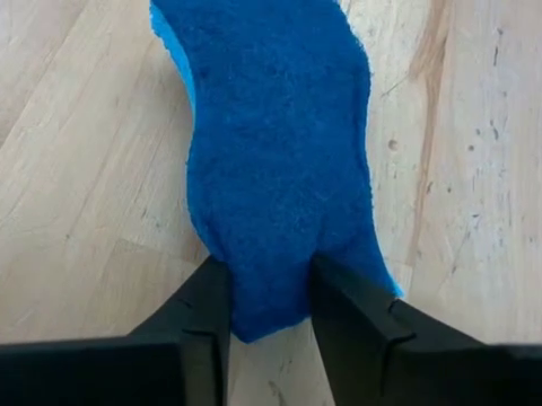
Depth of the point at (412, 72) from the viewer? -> 142 mm.
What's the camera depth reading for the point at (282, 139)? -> 99 mm.
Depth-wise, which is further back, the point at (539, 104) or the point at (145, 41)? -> The point at (539, 104).
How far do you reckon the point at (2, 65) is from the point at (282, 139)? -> 89 mm.
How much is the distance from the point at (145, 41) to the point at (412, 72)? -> 98 mm.
